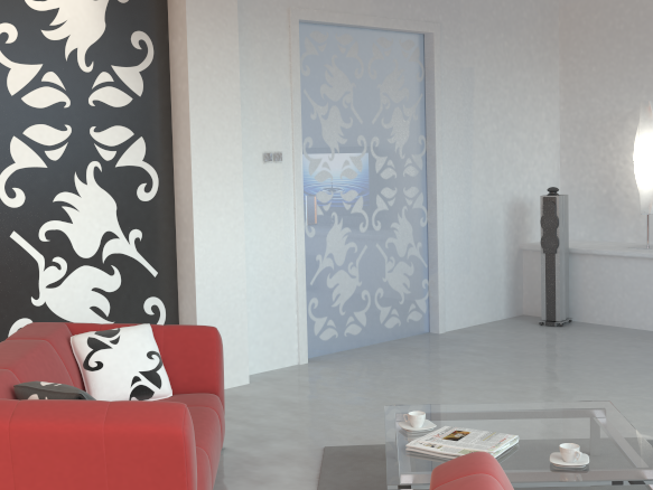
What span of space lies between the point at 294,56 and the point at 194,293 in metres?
1.87

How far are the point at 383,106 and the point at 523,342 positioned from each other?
2154 mm

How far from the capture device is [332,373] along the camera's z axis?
6.90 metres

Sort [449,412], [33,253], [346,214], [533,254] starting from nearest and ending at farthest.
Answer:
1. [449,412]
2. [33,253]
3. [346,214]
4. [533,254]

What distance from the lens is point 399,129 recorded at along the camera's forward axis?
7.92 metres

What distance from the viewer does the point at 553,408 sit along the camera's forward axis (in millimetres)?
4687

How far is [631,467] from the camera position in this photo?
381cm

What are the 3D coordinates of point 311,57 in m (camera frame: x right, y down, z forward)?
(-0.11, -1.38, 7.26)

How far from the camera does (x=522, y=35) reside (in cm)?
879

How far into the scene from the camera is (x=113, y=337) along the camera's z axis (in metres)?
4.73

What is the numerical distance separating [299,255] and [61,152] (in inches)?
77.0

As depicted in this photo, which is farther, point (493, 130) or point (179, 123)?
point (493, 130)

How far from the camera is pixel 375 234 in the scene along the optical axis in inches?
307

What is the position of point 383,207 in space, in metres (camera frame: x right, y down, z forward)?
(0.45, -0.30, 7.85)

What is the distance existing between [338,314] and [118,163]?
224 cm

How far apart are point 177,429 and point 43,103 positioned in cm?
305

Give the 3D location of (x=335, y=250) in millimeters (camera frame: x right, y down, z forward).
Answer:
(70, 37, 7523)

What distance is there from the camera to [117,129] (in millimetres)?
6116

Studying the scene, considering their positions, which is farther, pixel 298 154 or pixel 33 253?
pixel 298 154

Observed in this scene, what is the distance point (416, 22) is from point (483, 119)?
1.14 meters

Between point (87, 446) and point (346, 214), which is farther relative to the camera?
point (346, 214)

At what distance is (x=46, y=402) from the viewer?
11.3 feet

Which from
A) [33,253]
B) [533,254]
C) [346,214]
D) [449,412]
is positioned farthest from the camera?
[533,254]
